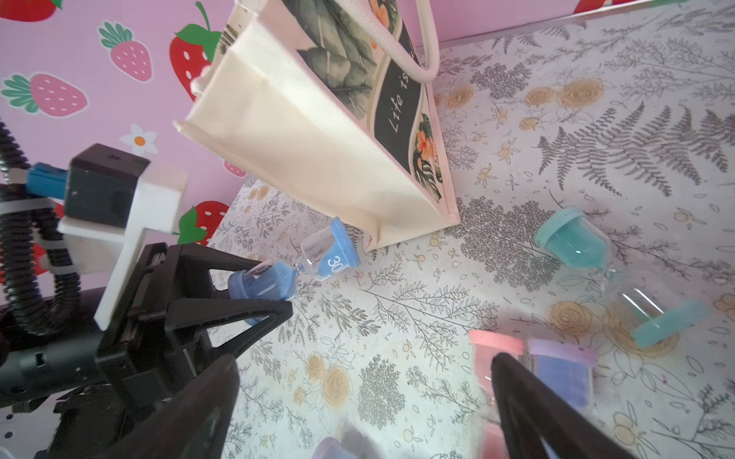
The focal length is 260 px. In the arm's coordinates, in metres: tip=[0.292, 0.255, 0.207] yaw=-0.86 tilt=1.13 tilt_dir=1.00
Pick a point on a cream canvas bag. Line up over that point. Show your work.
Cream canvas bag: at (312, 110)
Going straight down, the gripper lands at: (473, 394)
Offset right in the image ≈ -0.042 m
Offset up in the image ≈ 0.166 m
Image right, in the arm's axes = (cos(yaw), sin(yaw)) = (cos(-0.86), sin(-0.86)) = (0.652, -0.758)
Image up, in the arm's axes = (-sin(yaw), cos(yaw)) = (0.758, 0.652)
Move = offset right × image right + offset up × image up = -0.042 × (0.652, -0.758) + 0.166 × (0.758, 0.652) = (0.098, 0.140) m
Target = tip + move = (0.292, 0.255) + (0.098, 0.140) = (0.390, 0.395) m
Length of the move = √(0.098² + 0.140²) = 0.171 m
Lined up already (within 0.02 m)? 0.171 ≥ 0.02, so no
